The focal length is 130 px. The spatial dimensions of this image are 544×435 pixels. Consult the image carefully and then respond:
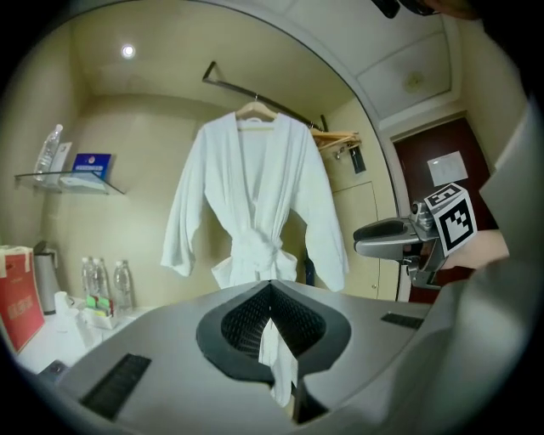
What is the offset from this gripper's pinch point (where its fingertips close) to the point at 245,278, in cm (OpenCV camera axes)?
(-7.5, 11.4, 20.8)

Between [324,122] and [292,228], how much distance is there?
0.798 meters

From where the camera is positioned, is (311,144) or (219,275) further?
(311,144)

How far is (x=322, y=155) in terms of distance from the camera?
26.63 inches

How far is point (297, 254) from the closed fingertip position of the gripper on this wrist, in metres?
0.754

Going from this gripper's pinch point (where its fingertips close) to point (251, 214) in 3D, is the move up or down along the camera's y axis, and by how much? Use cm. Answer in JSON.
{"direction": "up", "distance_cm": 5.6}

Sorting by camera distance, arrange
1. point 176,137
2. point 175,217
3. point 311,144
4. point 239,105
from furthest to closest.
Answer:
point 239,105 > point 176,137 > point 311,144 > point 175,217

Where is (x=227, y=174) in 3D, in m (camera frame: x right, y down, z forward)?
(-0.132, -0.126, 0.375)

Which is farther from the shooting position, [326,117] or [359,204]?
[326,117]

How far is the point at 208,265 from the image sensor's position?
53.7cm

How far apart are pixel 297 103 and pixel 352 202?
73.7 centimetres

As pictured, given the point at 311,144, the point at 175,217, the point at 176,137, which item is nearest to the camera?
the point at 175,217

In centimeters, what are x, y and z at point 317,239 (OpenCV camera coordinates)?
(14.7, 7.4, 38.5)

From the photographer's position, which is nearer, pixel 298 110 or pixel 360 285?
pixel 360 285

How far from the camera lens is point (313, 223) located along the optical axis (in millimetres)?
406

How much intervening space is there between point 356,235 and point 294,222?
64.8 centimetres

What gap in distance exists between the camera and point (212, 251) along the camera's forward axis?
0.559 metres

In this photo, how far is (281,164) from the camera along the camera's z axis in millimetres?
405

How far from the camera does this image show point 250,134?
1.487ft

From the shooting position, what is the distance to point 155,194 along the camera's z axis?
453mm

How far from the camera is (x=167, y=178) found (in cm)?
49.0

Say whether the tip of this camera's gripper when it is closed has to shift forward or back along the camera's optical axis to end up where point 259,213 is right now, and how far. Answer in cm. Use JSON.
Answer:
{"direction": "forward", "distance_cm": 26.5}

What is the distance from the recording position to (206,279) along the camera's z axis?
0.521m

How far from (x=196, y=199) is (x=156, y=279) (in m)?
0.417

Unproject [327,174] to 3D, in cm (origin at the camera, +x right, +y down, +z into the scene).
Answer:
(38.8, -27.8, 80.9)

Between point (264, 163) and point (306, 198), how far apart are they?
0.618 ft

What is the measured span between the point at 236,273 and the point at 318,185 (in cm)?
36.6
